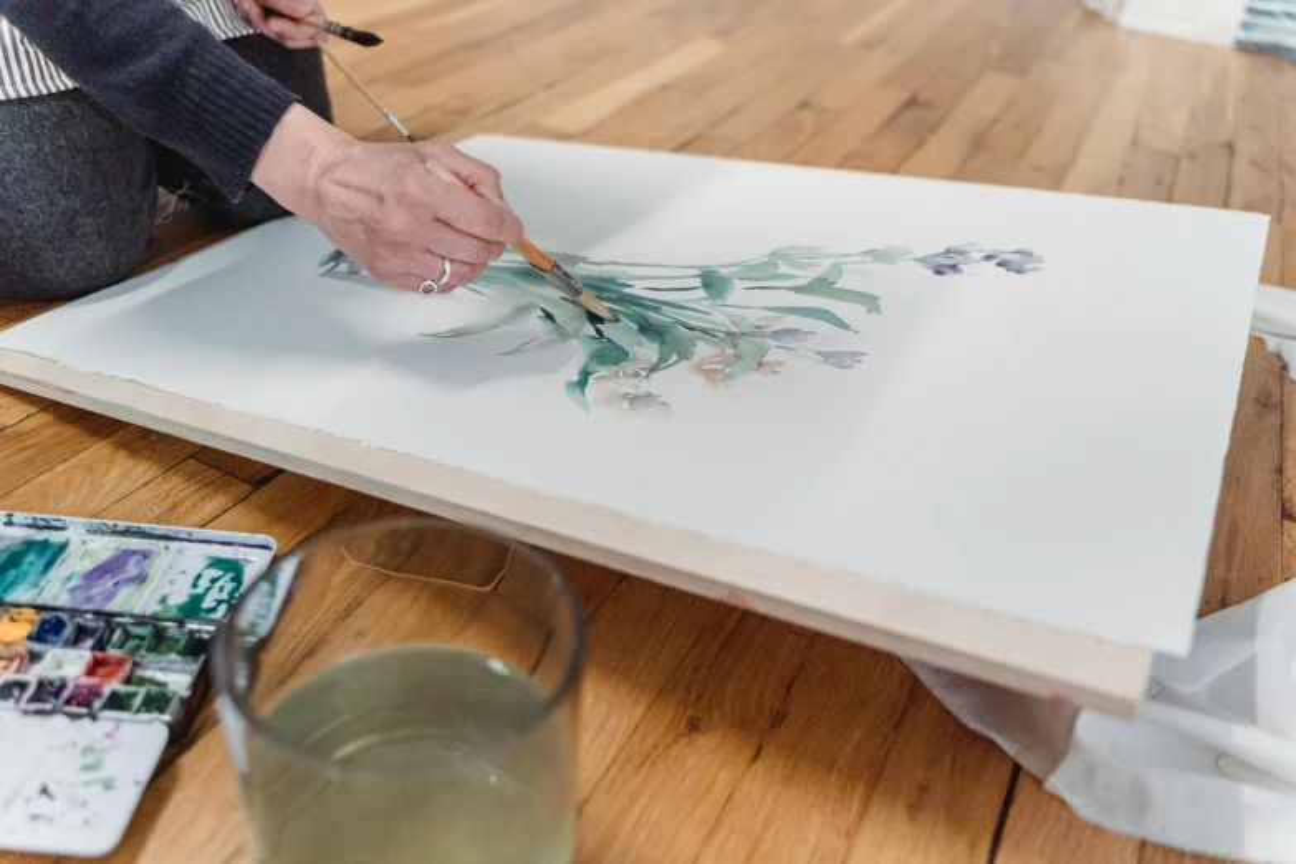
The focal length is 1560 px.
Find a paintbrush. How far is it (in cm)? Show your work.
Pixel: (522, 244)
Edge pixels: (320, 48), (614, 320)
Size in the image = sqrt((614 - 320)^2 + (320 - 48)^2) = 401 px
Physical size: about 20.0 cm
Distance from the camera = focal length * physical size / size in the image = 1560 * 20.0 / 401 = 77.8 cm
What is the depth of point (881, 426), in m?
0.68
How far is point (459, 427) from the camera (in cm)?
68.9
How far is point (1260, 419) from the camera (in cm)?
84.8
